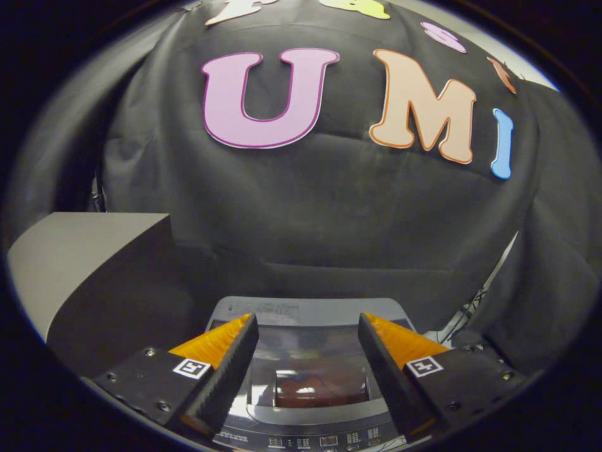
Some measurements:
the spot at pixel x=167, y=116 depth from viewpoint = 0.348 meters
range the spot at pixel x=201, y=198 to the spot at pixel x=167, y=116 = 0.263 meters
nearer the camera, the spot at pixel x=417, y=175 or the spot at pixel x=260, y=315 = The spot at pixel x=260, y=315
